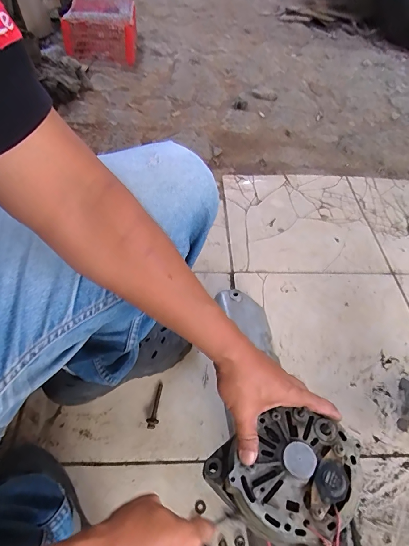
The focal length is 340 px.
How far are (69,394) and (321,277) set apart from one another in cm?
61.3

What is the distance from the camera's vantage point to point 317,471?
0.363m

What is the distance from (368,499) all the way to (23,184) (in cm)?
66.3

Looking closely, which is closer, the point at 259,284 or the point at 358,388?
the point at 358,388

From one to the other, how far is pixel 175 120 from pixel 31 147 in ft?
3.581

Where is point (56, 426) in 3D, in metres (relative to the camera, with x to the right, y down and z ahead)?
(-0.260, 0.269, 0.605)

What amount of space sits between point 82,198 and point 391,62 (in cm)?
197.6

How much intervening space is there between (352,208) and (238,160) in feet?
1.328

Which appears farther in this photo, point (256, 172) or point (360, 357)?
point (256, 172)

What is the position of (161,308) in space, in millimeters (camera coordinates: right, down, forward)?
(-41, 34, 329)

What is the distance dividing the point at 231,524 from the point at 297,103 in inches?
55.34

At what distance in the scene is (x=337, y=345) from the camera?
0.741 meters

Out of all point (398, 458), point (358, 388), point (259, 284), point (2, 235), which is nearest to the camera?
point (2, 235)

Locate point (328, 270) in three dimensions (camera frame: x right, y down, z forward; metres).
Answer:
(0.311, -0.007, 0.863)

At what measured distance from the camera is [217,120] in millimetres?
1267

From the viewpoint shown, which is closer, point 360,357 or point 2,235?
point 2,235

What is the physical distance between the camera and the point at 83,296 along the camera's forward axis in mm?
355

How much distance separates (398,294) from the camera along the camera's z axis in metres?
0.821

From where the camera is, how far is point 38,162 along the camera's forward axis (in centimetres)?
25.1

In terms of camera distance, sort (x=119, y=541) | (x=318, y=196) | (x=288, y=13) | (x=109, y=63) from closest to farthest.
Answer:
(x=119, y=541)
(x=318, y=196)
(x=109, y=63)
(x=288, y=13)

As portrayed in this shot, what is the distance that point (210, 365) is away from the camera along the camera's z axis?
674 millimetres

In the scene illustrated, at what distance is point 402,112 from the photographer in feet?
4.566

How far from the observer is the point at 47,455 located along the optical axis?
1.747ft
